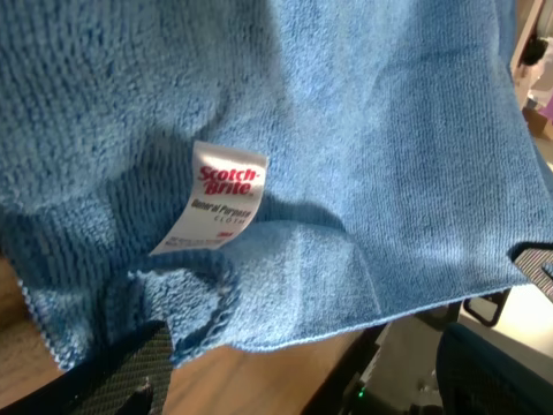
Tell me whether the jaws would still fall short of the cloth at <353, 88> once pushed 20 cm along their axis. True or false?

false

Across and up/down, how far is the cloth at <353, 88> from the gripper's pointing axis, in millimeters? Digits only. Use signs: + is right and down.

(25, -46)

